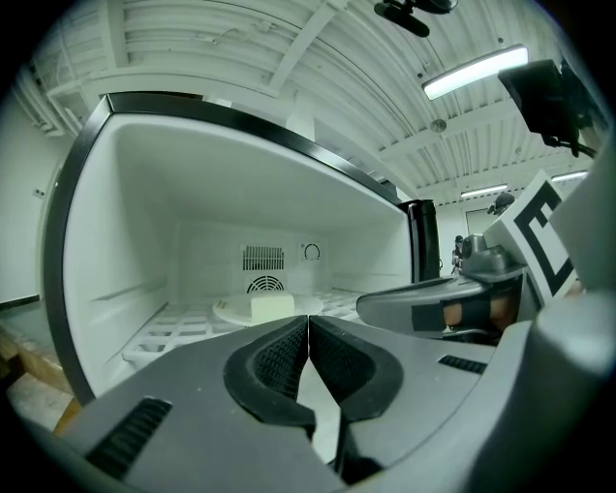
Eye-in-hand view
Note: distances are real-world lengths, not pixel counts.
Question: Please compute the straight-line distance between the point at (362, 128) and the point at (338, 120). A rough figure will do.
Answer: 0.7 meters

Question: I'd like the distance from the camera to the point at (340, 134). A rough figure will do.
Answer: 2.5 meters

Question: what depth is the point at (358, 131) at
A rough figure will do.
Answer: 2.7 meters

Question: Say the depth of the point at (362, 128). A rough figure will do.
Answer: 2.6 meters

Question: Less than 6 meters between the lens and the point at (357, 130)? Reply YES or NO.
Answer: YES

